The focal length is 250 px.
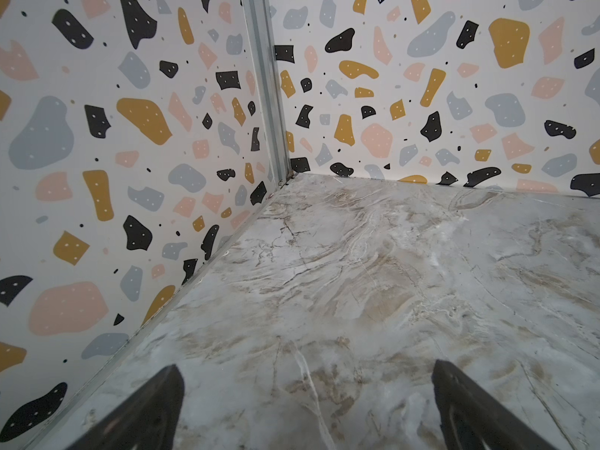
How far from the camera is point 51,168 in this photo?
9.44 inches

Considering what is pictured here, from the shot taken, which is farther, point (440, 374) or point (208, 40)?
point (208, 40)

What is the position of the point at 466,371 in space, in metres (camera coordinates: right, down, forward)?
(0.132, 0.108, 0.190)

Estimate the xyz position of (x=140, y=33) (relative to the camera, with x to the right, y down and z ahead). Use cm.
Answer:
(-17.7, -19.8, 29.8)

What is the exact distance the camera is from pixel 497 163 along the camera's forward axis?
0.413m

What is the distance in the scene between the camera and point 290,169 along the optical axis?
0.571 meters

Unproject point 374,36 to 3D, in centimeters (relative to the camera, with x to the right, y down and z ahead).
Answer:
(11.6, -27.2, 40.0)

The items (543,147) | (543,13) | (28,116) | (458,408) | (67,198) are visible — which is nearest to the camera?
(458,408)

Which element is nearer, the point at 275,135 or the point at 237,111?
the point at 237,111

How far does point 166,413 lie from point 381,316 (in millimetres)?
200

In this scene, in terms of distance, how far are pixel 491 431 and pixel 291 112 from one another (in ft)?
1.721

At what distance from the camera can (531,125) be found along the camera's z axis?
14.69 inches

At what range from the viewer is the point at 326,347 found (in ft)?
0.728

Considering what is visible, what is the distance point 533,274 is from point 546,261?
3.0 centimetres

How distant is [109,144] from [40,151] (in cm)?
5.7

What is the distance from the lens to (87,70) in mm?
258

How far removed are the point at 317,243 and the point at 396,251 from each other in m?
0.101

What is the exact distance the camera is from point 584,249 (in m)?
0.274

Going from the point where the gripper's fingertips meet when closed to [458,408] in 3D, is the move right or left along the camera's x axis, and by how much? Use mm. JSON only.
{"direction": "right", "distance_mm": 46}

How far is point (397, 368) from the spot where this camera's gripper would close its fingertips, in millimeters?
143

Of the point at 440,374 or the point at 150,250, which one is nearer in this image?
the point at 440,374

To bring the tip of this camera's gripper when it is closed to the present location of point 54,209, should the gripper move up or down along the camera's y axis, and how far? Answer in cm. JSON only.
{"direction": "up", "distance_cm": 6.8}

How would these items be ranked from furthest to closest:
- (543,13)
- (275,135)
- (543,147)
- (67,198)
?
(275,135)
(543,147)
(543,13)
(67,198)

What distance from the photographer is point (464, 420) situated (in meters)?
0.072

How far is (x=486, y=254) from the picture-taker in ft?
0.940

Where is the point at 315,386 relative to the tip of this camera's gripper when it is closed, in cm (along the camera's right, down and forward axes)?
(1.0, 6.5, 10.5)

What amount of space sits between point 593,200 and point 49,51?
2.129ft
